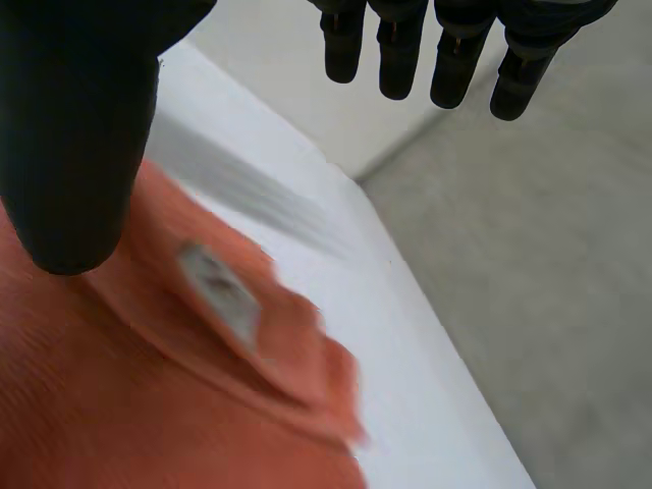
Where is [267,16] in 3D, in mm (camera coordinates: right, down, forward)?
(-78, -318, 565)

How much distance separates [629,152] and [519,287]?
0.266 meters

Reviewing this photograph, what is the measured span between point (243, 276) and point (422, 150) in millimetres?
675

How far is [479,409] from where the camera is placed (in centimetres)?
55.4

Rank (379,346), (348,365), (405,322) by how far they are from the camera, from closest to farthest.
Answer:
(348,365), (379,346), (405,322)

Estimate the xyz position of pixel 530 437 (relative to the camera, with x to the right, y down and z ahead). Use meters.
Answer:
(0.295, 0.279, 0.566)

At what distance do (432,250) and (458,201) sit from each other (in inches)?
4.19

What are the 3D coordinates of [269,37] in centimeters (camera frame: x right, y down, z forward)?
(-7.8, -30.0, 58.7)

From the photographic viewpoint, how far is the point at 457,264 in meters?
0.722

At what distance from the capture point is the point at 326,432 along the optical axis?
0.828 ft

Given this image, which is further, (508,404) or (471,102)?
(471,102)

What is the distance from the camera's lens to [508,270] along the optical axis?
2.179 feet

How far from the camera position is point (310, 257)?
407 millimetres

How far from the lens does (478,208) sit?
2.411 ft

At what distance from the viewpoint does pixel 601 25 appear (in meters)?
0.712

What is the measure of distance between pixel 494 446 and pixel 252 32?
2.137ft

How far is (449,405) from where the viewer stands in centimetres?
46.3

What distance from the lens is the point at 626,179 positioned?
60.4 centimetres

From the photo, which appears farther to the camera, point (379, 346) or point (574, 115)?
point (574, 115)

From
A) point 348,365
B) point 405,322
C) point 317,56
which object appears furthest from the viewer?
point 317,56

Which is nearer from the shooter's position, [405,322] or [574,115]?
[405,322]

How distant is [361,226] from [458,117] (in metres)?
0.367

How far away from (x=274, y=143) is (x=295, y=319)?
0.323m
